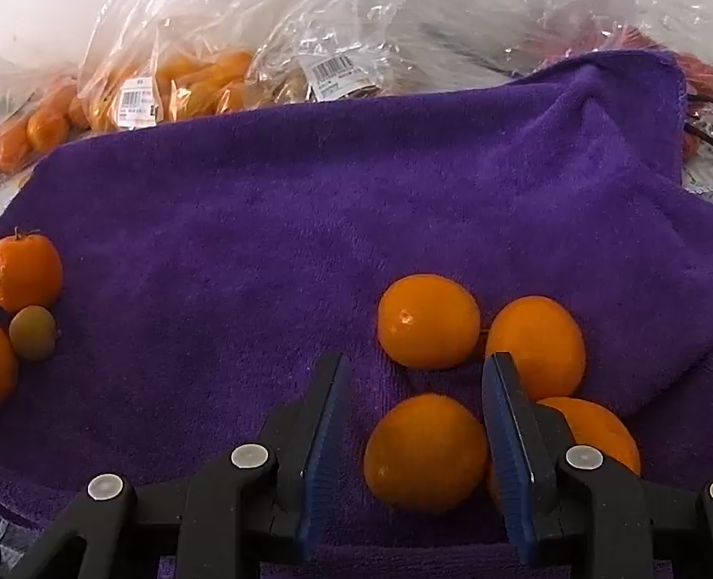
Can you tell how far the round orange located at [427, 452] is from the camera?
Roughly 4.6 in.
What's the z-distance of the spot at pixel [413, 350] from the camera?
Somewhere near 5.9 in.
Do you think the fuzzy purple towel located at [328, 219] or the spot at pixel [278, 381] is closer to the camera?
The spot at pixel [278, 381], by the look of it.
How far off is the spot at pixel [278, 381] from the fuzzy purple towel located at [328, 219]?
I get 3.3 in.
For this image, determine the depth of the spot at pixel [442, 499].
Looks like 4.5 in.
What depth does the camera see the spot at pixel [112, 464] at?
Around 6.1 in.
